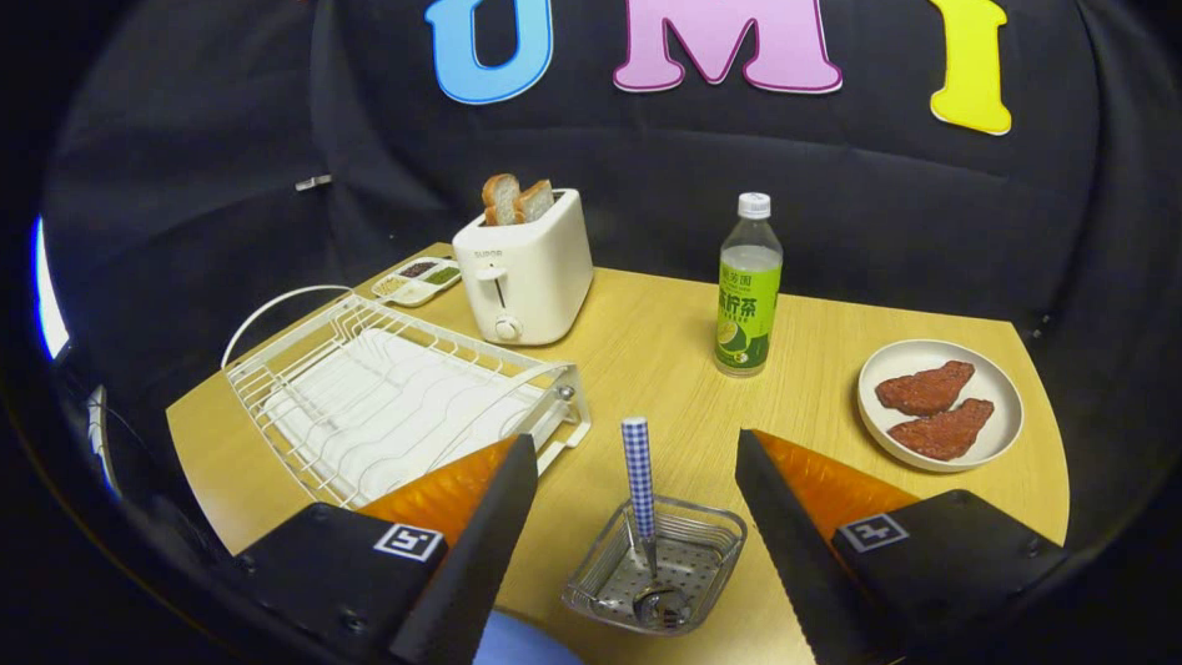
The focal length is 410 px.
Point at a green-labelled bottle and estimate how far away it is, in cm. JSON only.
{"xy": [749, 292], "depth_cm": 35.1}
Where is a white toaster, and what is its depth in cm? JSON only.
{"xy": [524, 275], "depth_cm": 42.2}
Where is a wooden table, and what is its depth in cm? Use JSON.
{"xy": [628, 358], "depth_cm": 44.7}
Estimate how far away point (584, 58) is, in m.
0.553
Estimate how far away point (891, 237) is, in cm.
54.2
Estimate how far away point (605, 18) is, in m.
0.509
